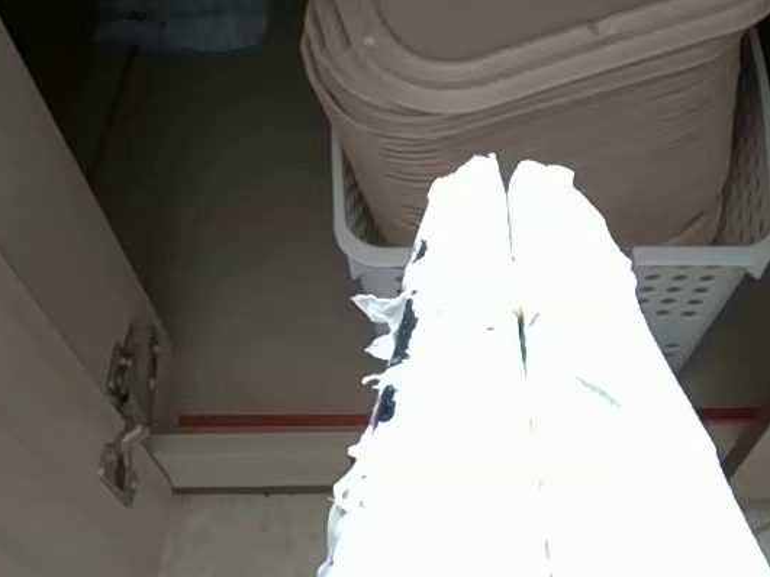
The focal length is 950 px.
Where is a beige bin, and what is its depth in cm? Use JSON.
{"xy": [524, 26], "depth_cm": 45.5}
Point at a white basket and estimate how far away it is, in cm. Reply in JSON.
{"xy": [692, 276], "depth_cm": 54.8}
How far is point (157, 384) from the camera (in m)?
0.636
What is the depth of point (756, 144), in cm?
58.4
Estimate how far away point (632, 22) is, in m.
0.450
